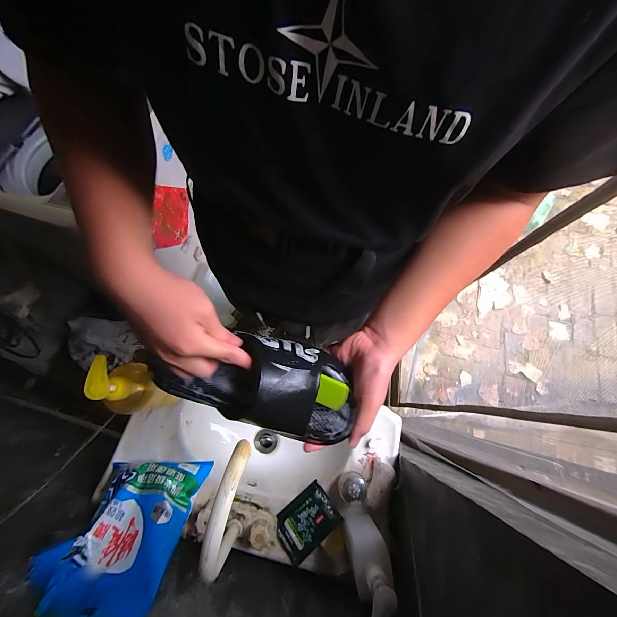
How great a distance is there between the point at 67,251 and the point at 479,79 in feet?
5.112

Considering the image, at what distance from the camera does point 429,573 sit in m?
0.393

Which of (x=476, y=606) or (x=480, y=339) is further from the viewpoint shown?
(x=480, y=339)

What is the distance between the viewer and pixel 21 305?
79.6cm

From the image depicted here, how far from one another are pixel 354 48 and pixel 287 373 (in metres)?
0.287

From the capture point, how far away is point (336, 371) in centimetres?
36.4

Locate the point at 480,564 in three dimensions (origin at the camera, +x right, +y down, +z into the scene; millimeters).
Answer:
(196, 292, 315)

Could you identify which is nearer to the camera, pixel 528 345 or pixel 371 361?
pixel 371 361

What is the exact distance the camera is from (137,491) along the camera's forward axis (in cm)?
49.2

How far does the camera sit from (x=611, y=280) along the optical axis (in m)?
1.536

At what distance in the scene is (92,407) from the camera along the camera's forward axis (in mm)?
1127

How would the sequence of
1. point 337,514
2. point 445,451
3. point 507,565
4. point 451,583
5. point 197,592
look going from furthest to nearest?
point 445,451, point 337,514, point 197,592, point 451,583, point 507,565

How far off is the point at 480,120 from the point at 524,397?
5.282 feet

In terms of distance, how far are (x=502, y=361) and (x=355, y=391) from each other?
1.457 metres

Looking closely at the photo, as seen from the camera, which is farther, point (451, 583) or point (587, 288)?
point (587, 288)

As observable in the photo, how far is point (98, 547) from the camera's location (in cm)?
42.2

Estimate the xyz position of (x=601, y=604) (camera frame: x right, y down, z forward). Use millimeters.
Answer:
(218, 220, 205)

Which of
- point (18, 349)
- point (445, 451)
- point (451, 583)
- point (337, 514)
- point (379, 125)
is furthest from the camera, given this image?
point (18, 349)

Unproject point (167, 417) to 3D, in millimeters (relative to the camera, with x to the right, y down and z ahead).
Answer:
(-314, 242, 614)

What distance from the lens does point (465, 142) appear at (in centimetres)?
18.1

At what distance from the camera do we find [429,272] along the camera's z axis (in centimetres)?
34.7

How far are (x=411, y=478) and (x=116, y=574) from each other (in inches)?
19.44
